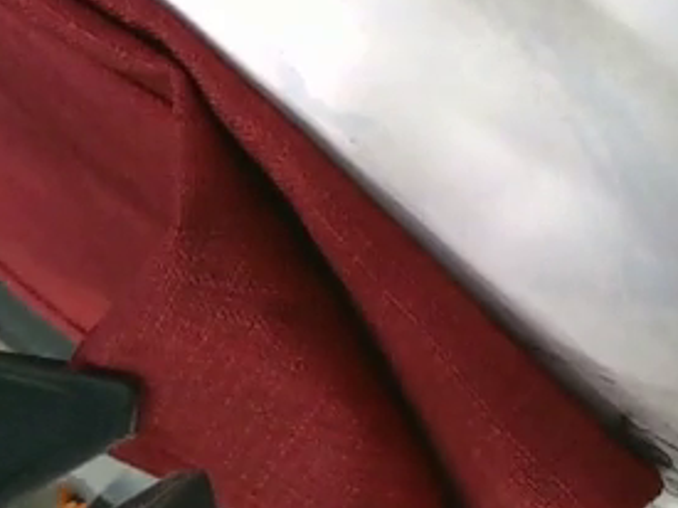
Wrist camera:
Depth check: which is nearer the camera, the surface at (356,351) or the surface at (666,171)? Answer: The surface at (666,171)
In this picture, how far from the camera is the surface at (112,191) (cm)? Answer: 24.9 cm
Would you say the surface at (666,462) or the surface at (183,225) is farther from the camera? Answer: The surface at (183,225)
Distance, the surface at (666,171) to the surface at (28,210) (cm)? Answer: 24.1 cm
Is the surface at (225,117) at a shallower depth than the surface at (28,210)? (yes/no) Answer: Yes
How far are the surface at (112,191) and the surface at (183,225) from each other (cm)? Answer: 7.8 cm
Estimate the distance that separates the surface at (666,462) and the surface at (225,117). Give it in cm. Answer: 9.3 cm
